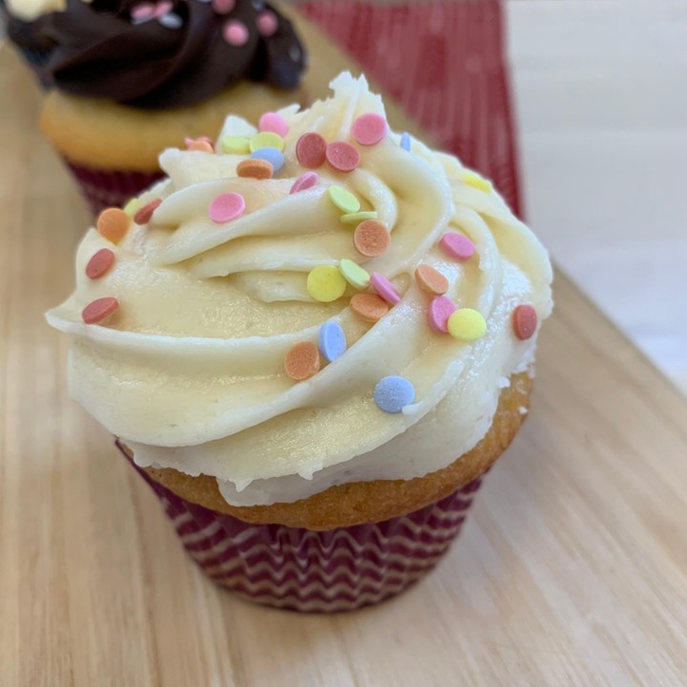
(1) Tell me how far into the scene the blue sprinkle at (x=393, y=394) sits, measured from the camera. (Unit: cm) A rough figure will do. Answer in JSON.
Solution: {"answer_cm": 18}
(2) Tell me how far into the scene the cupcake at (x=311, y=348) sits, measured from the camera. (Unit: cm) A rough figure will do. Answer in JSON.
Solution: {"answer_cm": 18}
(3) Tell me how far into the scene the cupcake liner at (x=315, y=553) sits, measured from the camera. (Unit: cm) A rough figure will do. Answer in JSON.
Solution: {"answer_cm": 21}
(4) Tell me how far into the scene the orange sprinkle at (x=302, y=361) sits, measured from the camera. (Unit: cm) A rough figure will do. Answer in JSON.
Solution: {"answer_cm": 18}
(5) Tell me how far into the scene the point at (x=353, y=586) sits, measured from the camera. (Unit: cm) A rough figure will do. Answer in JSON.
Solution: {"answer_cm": 22}
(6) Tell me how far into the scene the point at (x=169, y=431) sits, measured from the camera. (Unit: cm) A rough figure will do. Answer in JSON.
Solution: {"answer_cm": 18}
